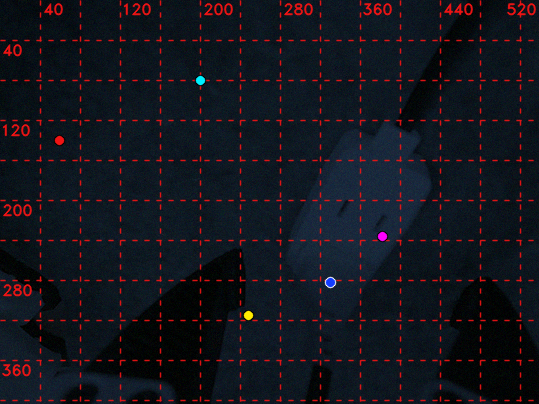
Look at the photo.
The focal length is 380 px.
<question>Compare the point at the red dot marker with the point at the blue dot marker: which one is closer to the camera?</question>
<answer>the point at the blue dot marker</answer>
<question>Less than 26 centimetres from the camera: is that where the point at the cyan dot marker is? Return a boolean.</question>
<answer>true</answer>
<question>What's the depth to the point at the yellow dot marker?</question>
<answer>18.0 centimetres</answer>
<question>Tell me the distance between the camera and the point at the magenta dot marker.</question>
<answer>11.5 centimetres</answer>
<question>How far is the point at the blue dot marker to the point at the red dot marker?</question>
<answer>11.7 centimetres</answer>
